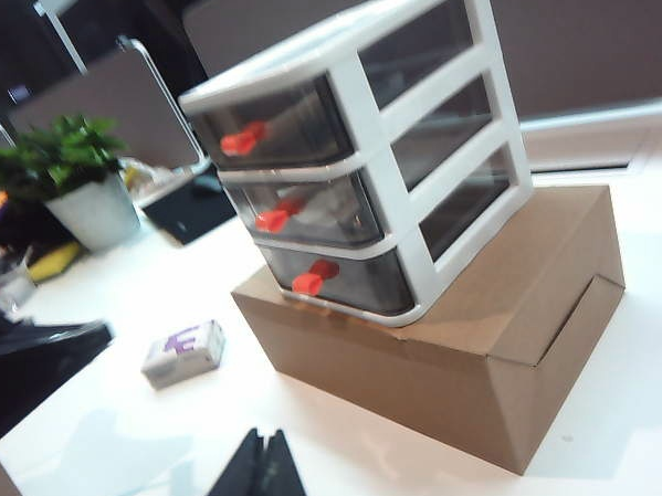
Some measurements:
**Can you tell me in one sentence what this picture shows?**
A tilted view of a white tabletop shows a small white drawer unit with red-orange handles on a brown cardboard box, with a small white and purple pack and a potted plant nearby.

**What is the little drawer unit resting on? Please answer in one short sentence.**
It is resting on a brown cardboard box.

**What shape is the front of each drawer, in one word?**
Rectangular

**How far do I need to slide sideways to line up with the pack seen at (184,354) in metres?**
0.126m to the left

